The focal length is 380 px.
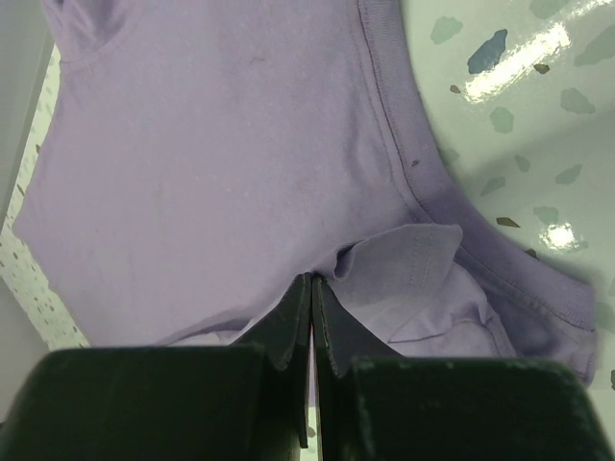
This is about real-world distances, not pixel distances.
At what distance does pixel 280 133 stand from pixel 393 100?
77mm

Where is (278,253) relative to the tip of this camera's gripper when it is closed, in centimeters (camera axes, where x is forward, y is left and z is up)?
(13.1, 2.6, 0.6)

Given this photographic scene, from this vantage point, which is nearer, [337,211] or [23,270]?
[337,211]

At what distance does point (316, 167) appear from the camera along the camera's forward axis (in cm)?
23.1

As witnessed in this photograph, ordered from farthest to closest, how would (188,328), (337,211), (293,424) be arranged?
(188,328) > (337,211) > (293,424)

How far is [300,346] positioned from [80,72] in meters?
0.37

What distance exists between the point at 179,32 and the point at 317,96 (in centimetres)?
11.5

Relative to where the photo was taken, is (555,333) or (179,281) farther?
(179,281)

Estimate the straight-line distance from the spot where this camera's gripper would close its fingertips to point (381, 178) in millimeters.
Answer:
87

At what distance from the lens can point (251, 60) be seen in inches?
8.95

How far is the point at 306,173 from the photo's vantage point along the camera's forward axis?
0.24 meters

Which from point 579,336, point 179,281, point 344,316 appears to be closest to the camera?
point 344,316

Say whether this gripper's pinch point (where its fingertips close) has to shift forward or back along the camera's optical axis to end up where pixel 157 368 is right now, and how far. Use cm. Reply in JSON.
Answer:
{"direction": "back", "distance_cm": 11.7}

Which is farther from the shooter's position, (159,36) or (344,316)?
(159,36)

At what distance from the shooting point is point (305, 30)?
0.659ft

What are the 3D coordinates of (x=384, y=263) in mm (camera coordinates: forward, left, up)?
(175, -32, -13)

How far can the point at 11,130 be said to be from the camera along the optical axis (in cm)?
45.6

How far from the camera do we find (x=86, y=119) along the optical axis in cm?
35.6

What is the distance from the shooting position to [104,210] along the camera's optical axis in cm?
40.8

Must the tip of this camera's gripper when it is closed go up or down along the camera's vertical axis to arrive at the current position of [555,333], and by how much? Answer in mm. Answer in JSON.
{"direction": "down", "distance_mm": 29}

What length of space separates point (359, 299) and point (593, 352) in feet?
0.38

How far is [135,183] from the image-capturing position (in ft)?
1.15

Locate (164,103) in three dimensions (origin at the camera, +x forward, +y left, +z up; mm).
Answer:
(285, 114, 101)

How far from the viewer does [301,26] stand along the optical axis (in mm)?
201

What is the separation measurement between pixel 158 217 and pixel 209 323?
4.51 inches

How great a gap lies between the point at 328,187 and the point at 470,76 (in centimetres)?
9.9

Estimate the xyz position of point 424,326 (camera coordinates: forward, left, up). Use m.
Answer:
(0.212, -0.061, -0.050)
